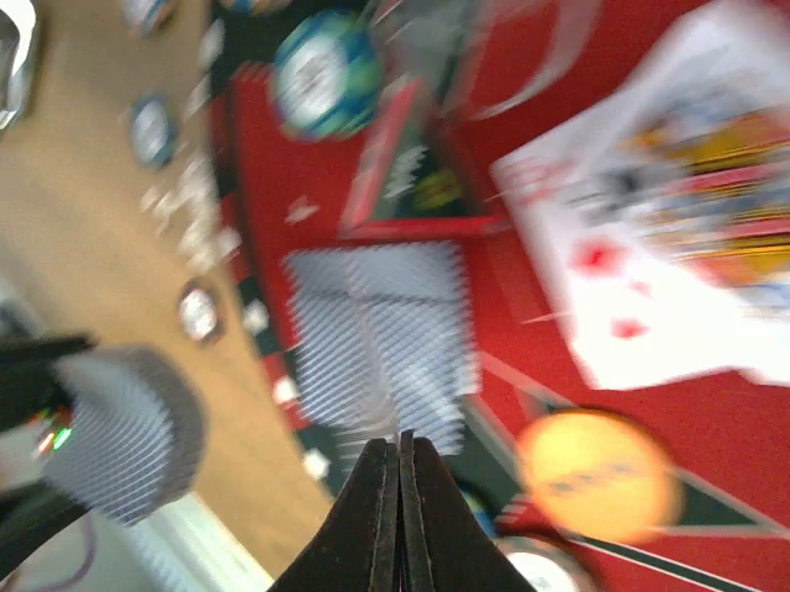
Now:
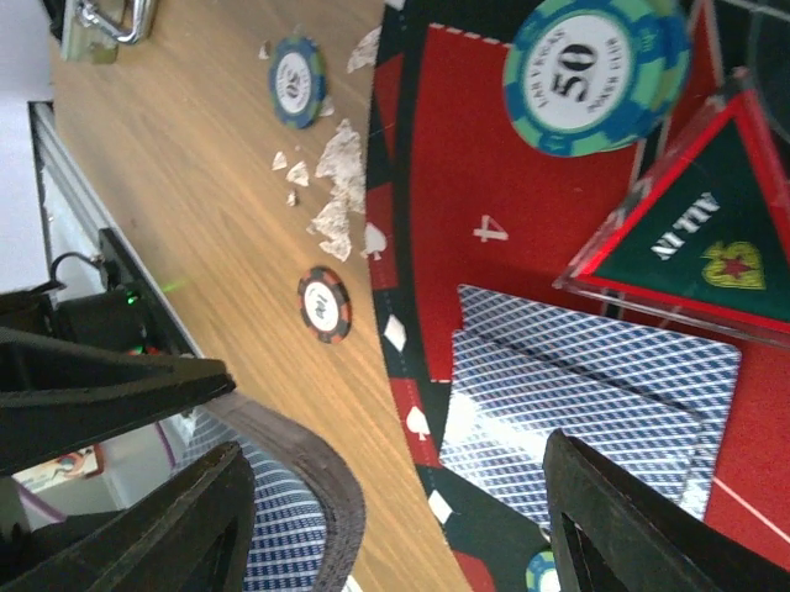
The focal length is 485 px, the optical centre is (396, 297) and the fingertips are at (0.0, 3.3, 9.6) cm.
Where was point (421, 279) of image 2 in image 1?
[265, 261]
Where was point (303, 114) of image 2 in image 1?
[161, 153]
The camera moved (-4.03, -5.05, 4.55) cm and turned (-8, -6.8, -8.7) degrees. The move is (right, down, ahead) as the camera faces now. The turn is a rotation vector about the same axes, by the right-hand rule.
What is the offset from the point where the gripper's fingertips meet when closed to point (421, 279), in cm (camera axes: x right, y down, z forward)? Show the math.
In image 1: (265, 261)
Lens distortion: small
With the camera's turn undone = (265, 261) rotated by (8, 6.8, 8.7) degrees = (335, 178)
Shift in y = 178 - 279 = -101 px
Pixels from centre = 178 - 297 = -119 px
Depth = (focal length × move down - pixels from centre × move ahead) / shift = (485 × (-5.05) - (-119) × 4.55) / (-101) = (-2449.25 - (-541.45)) / (-101) = -1907.8 / (-101) = 18.9 cm
Right of the camera = (x - centre x) × depth / focal length = (421 - 396) × 18.9 / 485 = 1.0 cm
Down from the camera = (y - centre y) × depth / focal length = (279 - 297) × 18.9 / 485 = -0.7 cm
Offset = (right, down, depth) - fingertips = (1.0, -0.7, 18.9) - (0.0, 3.3, 9.6) = (1.0, -4.0, 9.3) cm
Would the fingertips close on that exact spot? no
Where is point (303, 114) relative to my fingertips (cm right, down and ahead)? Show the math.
In image 1: (161, 153)
Lens distortion: small
With the camera's turn undone = (161, 153) rotated by (8, 6.8, 8.7) degrees = (247, 54)
Shift in y = 54 - 114 = -60 px
Pixels from centre = 54 - 297 = -243 px
Depth = (focal length × move down - pixels from centre × move ahead) / shift = (485 × (-5.05) - (-243) × 4.55) / (-60) = (-2449.25 - (-1105.65)) / (-60) = -1343.6 / (-60) = 22.4 cm
Right of the camera = (x - centre x) × depth / focal length = (303 - 396) × 22.4 / 485 = -4.3 cm
Down from the camera = (y - centre y) × depth / focal length = (114 - 297) × 22.4 / 485 = -8.5 cm
Offset = (right, down, depth) - fingertips = (-4.3, -8.5, 22.4) - (0.0, 3.3, 9.6) = (-4.3, -11.8, 12.8) cm
Would the fingertips close on that exact spot? no
